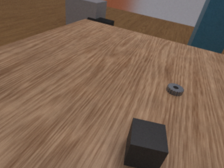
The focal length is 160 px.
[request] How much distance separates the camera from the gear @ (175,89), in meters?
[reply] 0.317
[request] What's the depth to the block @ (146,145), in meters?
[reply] 0.162
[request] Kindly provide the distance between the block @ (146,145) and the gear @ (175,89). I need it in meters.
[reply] 0.184
